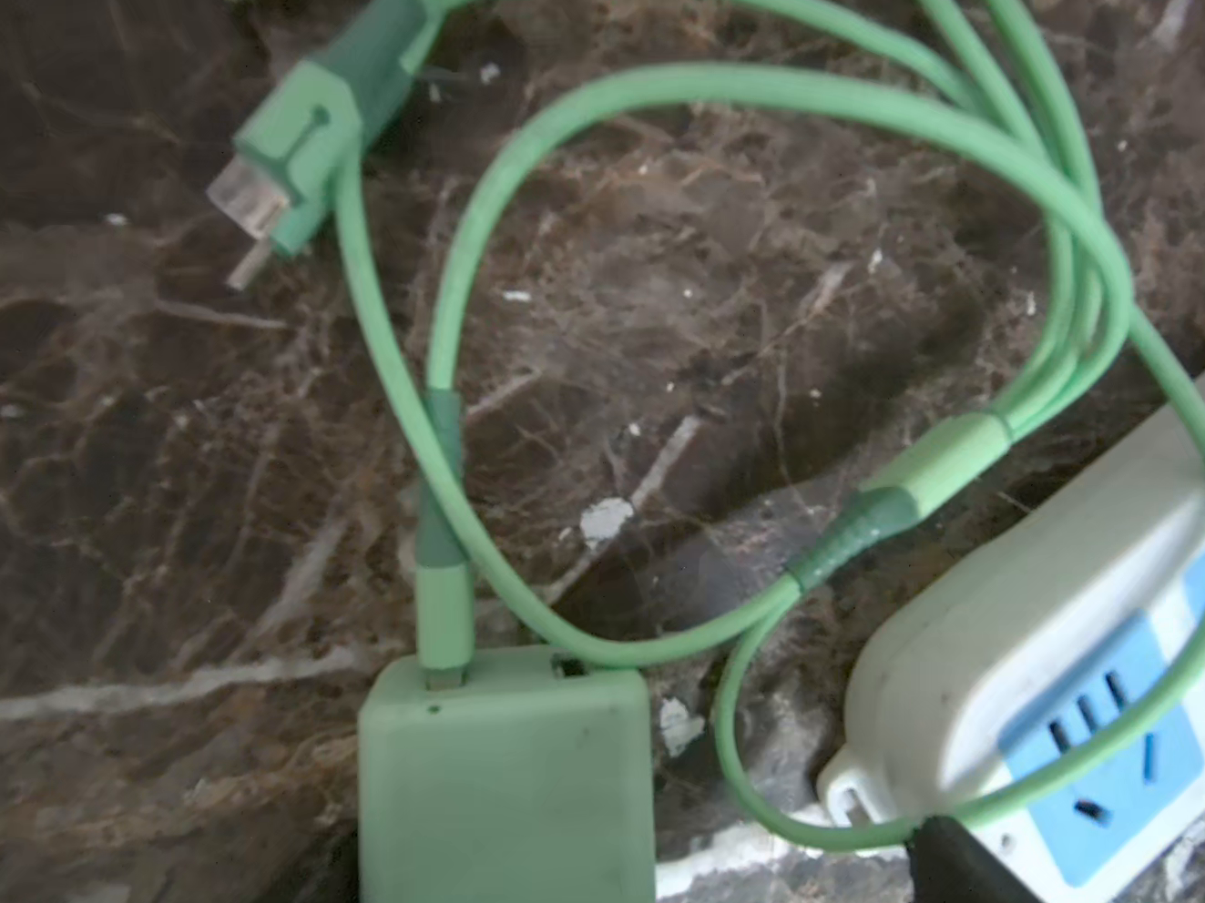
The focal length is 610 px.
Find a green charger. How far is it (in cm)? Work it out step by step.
Pixel: (504, 842)
Edge pixels: (360, 850), (654, 838)
Apparent size = sqrt((654 - 360)**2 + (850 - 838)**2) = 294 px
True size ~ 3.8 cm
Depth = focal length * true size / apparent size = 610 * 3.8 / 294 = 7.9 cm
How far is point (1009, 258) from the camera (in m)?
0.122
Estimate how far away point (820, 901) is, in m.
0.126
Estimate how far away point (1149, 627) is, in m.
0.103
